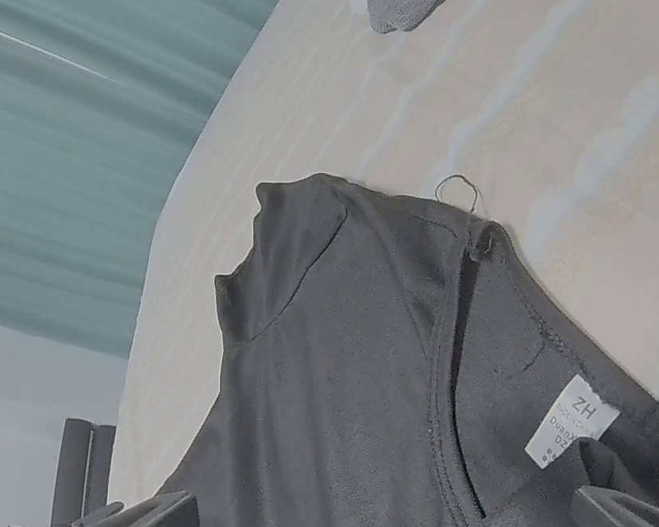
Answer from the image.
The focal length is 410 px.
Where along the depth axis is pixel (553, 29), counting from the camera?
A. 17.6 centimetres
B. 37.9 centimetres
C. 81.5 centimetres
A. 17.6 centimetres
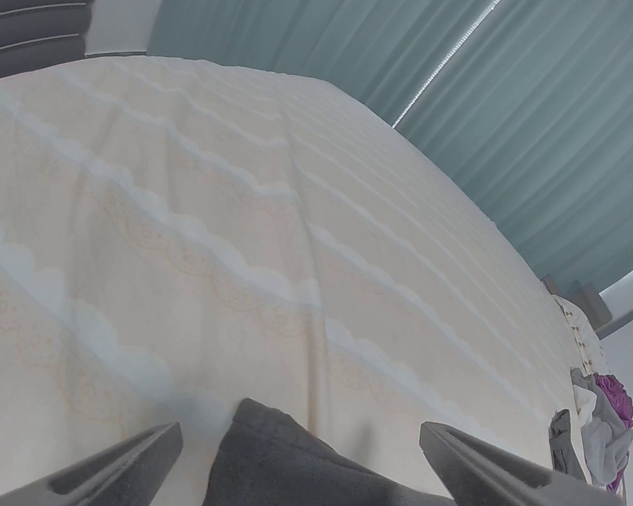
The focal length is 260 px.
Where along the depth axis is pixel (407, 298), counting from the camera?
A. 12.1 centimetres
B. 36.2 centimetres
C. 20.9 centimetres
C. 20.9 centimetres
